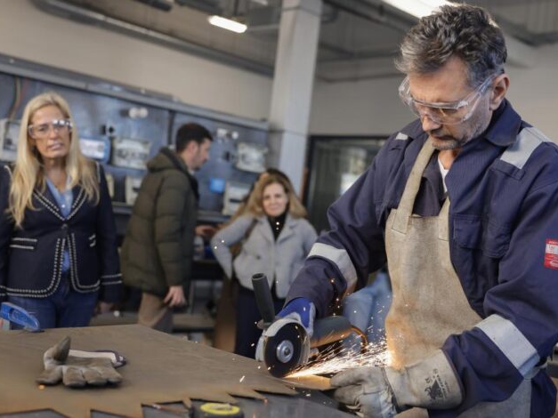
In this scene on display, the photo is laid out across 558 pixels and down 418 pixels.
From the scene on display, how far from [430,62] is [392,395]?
2.71 feet

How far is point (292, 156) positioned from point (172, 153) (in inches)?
97.7

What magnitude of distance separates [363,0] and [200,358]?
6.27 meters

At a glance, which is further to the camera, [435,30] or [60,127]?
[60,127]

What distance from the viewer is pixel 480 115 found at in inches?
68.8

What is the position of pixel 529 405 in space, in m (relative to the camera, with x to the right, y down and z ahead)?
(0.67, 0.52, 1.78)

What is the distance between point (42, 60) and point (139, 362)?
26.1 ft

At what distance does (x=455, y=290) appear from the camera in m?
1.79

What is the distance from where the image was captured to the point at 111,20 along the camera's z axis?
8.75m

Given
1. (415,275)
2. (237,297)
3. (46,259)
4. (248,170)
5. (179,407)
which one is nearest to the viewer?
(179,407)

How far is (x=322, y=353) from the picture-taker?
2.34 meters

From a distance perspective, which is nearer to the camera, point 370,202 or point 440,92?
point 440,92

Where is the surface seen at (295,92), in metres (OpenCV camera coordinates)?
(0.16, -1.18, 6.83)

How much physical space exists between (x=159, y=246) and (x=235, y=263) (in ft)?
1.79

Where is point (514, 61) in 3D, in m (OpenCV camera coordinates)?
(2.93, -1.83, 8.28)

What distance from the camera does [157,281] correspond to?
4511mm

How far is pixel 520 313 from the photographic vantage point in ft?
5.11

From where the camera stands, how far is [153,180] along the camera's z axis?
457cm

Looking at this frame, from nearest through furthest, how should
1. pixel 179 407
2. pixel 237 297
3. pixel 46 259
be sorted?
pixel 179 407 → pixel 46 259 → pixel 237 297

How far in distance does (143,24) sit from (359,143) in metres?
4.10

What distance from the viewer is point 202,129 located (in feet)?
16.3

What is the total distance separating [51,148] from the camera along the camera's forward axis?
3107 millimetres
